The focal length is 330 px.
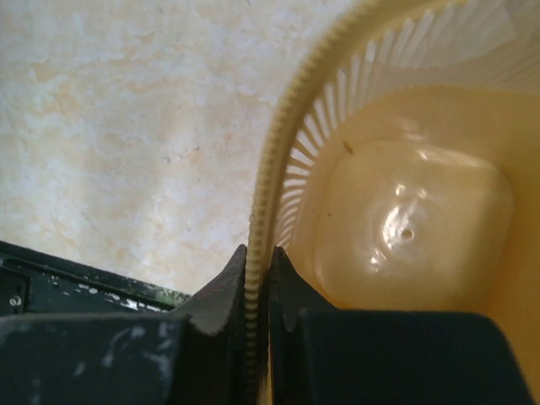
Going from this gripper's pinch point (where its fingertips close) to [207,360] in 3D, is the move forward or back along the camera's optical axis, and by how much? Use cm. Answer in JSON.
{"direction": "back", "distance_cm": 10.8}

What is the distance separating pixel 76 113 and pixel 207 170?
191 mm

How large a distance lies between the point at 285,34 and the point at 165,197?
24.1 centimetres

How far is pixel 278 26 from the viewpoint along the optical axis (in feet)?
1.21

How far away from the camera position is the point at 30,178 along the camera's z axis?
0.45 meters

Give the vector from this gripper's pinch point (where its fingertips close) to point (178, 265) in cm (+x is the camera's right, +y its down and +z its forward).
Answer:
(-11.4, 5.8, 27.8)

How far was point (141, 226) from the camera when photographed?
428 millimetres

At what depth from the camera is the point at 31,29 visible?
0.42 meters

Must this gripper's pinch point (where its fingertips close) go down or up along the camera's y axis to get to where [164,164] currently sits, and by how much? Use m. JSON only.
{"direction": "up", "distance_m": 0.070}

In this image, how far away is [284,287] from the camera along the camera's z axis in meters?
0.09

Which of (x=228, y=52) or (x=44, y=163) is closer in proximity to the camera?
(x=228, y=52)

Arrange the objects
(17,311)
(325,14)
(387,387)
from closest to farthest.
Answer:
(387,387) < (325,14) < (17,311)

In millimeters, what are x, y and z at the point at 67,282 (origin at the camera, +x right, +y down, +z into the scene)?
(-283, 108, 457)

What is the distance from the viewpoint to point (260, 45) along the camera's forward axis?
0.37 metres

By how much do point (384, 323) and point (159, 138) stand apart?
16.29 inches

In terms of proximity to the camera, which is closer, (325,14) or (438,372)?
(438,372)

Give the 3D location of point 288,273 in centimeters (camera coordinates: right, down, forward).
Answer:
(0.6, 2.2, 10.5)

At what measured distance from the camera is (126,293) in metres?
0.45

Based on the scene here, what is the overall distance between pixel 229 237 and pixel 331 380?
0.39 meters

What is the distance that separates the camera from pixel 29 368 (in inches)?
1.20

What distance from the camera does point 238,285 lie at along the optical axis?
96 mm

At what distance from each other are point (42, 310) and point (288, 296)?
1.708 ft

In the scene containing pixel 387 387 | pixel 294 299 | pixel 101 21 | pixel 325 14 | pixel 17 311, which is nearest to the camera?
pixel 387 387

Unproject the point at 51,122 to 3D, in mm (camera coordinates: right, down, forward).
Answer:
(-287, -108, 430)

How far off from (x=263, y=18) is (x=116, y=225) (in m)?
0.31

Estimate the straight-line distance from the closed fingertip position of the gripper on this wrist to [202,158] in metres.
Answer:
0.28

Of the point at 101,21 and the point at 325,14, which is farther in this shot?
the point at 101,21
